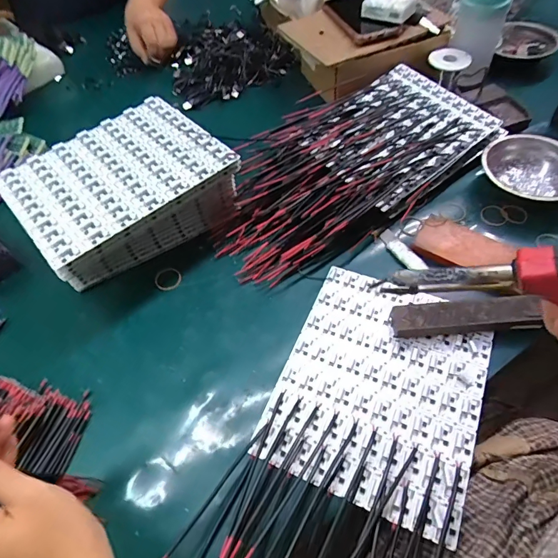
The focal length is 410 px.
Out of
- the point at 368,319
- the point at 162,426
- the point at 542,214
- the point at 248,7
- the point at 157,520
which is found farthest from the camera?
the point at 248,7

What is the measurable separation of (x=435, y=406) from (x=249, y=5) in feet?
2.83

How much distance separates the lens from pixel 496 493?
399mm

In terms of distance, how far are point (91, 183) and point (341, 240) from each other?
324 mm

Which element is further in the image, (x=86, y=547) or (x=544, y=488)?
(x=544, y=488)

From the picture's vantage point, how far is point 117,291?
20.76 inches

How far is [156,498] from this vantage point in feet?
1.24

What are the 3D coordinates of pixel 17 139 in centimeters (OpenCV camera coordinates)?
(-41.4, -22.1, 64.1)

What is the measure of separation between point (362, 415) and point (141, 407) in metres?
0.23

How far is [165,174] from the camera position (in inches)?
19.13

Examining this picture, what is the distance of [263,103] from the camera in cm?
75.8

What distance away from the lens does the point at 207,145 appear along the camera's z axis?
20.09 inches

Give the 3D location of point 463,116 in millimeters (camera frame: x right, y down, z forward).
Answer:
(275, -243, 606)

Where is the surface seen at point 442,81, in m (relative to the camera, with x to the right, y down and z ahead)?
(0.266, -0.320, 0.658)

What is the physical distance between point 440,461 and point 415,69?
1.941 ft

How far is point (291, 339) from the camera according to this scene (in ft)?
1.54

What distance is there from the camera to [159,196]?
46.2cm

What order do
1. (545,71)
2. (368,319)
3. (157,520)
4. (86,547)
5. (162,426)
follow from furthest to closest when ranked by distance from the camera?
1. (545,71)
2. (368,319)
3. (162,426)
4. (157,520)
5. (86,547)

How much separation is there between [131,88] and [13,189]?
1.330 feet

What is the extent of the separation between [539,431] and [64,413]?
533 millimetres

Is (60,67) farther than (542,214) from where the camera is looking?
Yes

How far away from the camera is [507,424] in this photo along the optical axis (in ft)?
1.58
